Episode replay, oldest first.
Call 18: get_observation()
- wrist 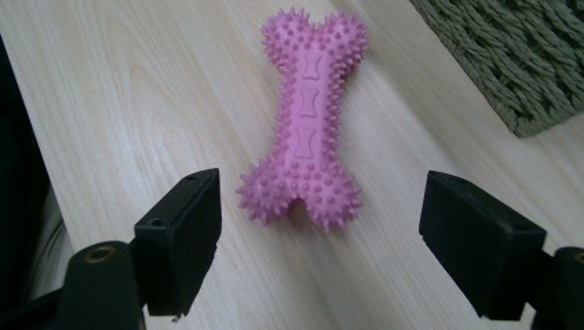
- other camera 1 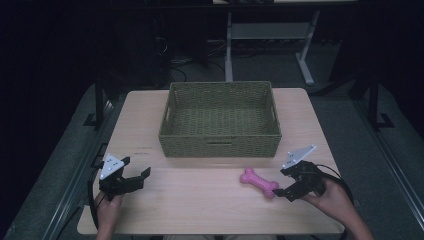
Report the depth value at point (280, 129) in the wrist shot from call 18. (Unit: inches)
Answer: 5.8
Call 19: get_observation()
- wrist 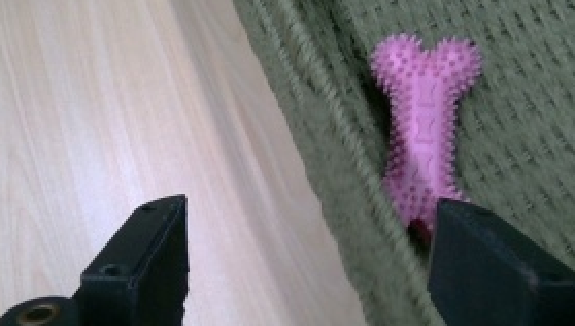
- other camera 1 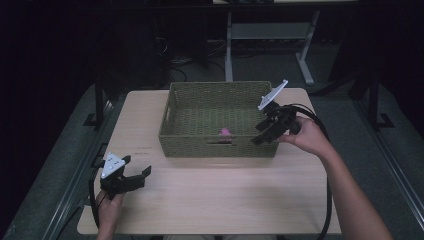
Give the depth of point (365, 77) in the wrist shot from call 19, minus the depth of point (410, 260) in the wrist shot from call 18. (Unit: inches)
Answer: 5.0
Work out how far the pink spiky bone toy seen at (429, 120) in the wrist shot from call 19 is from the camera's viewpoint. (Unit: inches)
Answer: 9.2
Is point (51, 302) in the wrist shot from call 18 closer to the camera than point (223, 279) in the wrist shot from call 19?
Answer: Yes
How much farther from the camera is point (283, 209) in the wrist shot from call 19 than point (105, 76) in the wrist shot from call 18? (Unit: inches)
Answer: 2.9
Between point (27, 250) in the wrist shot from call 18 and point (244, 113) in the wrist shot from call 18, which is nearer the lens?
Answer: point (244, 113) in the wrist shot from call 18
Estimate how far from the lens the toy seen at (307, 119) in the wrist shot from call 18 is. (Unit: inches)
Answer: 5.7
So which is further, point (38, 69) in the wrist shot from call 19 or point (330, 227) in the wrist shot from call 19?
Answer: point (38, 69) in the wrist shot from call 19
